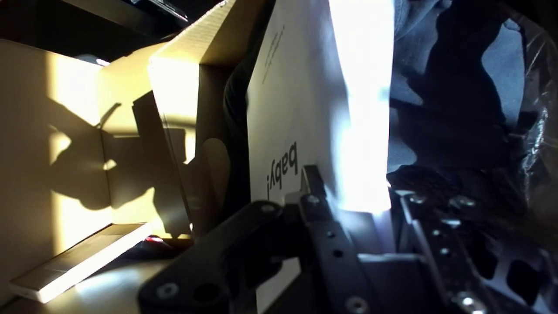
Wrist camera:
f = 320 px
Between the spot at pixel column 485, row 39 and the spot at pixel column 223, row 295, the one that lies farther from the camera is the spot at pixel column 485, row 39.
The spot at pixel column 499, row 124 sits 27.7 cm from the camera.
Between the spot at pixel column 485, row 39 and the spot at pixel column 492, row 174, the distance is 11.7 cm.
